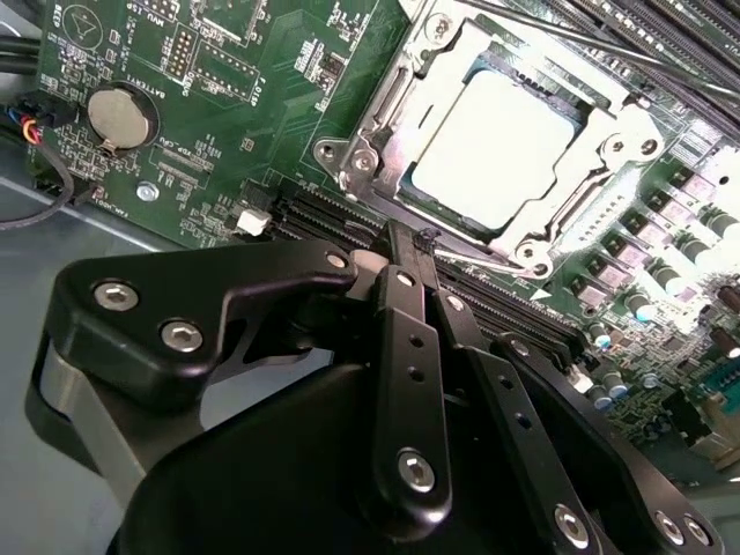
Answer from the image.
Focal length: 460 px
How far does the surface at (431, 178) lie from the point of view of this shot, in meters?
0.154 m
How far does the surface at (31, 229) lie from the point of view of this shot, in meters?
0.153 m
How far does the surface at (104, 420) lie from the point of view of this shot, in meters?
0.065 m
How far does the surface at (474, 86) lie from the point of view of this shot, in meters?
0.138 m
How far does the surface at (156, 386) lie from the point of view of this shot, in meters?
0.066 m
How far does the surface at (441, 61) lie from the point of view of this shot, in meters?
0.136 m
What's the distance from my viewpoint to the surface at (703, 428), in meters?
0.194 m
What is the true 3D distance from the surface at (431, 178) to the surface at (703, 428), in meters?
0.162 m
